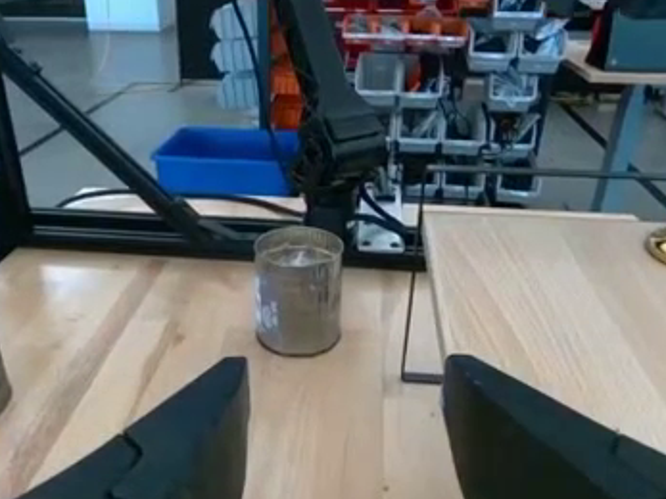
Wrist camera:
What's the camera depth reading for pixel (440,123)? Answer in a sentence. I'd say 2.25 meters.
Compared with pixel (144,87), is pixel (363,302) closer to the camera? Yes.
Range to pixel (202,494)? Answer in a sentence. It's 0.07 meters away.
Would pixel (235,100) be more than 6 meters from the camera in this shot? No.
